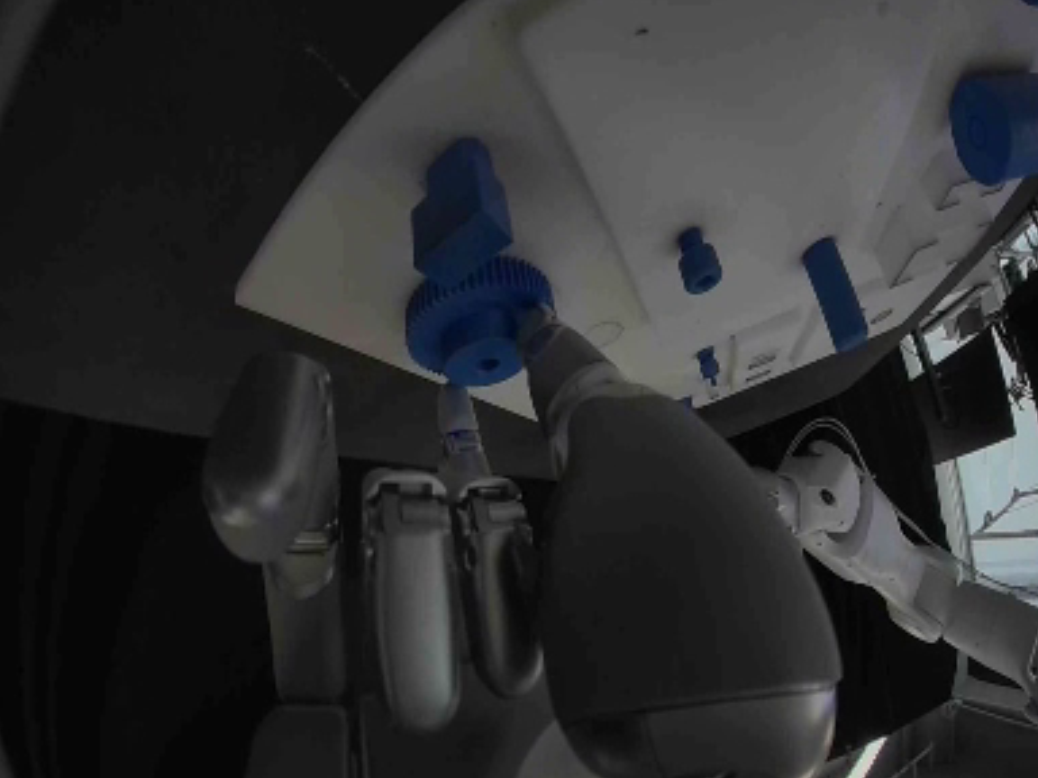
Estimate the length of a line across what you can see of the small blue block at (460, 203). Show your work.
Actual size ≈ 2.8 cm
Edges: (456, 145), (465, 277)
Apparent size = √((465 - 456)² + (277 - 145)²) = 132 px
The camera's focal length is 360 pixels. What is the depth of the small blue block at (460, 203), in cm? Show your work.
Depth = focal length · actual size / apparent size = 360 · 2.8 / 132 = 7.6 cm
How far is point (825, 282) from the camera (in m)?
0.116
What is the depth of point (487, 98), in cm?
7.1
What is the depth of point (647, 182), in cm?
8.5
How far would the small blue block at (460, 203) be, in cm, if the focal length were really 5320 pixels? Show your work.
Depth = focal length · actual size / apparent size = 5320 · 2.8 / 132 = 112.8 cm
